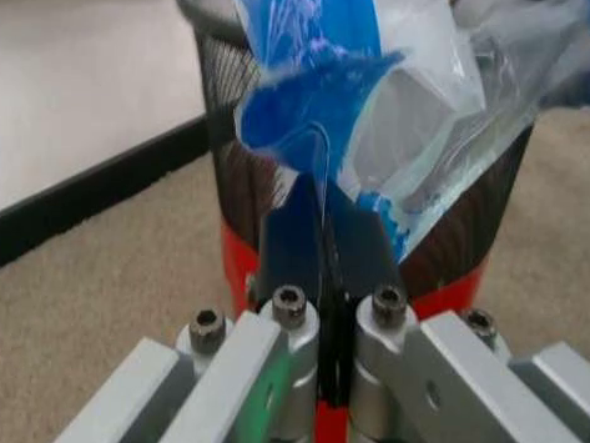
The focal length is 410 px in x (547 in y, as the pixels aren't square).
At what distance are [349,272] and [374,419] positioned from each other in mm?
26

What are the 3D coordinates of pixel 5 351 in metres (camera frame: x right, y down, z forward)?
(-0.276, 0.093, 0.376)

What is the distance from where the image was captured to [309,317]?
0.092 metres

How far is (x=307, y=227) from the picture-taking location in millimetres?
116

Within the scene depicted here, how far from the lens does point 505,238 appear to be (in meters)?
0.524

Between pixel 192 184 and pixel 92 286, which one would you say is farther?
pixel 192 184

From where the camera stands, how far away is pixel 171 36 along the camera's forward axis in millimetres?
524

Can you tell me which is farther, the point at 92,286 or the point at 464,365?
the point at 92,286

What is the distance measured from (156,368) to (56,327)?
392 millimetres

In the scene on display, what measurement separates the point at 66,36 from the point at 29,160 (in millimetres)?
112

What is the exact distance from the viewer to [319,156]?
0.408 feet

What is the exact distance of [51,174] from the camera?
462 millimetres

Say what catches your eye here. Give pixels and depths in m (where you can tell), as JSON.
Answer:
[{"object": "bag", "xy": [343, 60]}, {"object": "bin", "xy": [218, 60], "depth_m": 0.197}]

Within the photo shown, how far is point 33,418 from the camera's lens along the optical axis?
33.8cm

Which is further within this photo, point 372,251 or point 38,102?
point 38,102

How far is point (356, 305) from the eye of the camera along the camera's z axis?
95 millimetres

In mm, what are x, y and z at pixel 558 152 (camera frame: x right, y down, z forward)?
(430, -85, 676)

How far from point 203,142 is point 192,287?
219 millimetres
